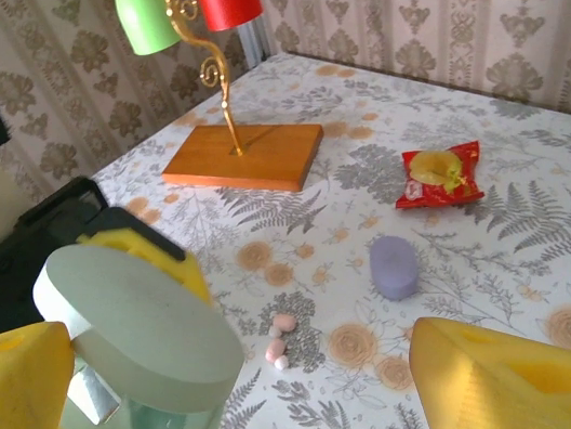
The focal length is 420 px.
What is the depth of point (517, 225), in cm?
40.7
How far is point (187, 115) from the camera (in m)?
0.769
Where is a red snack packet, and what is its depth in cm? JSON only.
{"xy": [439, 172], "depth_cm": 45.5}
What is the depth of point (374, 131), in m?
0.579
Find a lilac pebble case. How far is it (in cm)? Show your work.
Position in the image: (393, 265)
Edges: (394, 236), (394, 300)
Apparent size = 300 − 236 = 64 px
Actual size ≈ 6.1 cm
Depth = focal length × actual size / apparent size = 420 × 6.1 / 64 = 40.0 cm
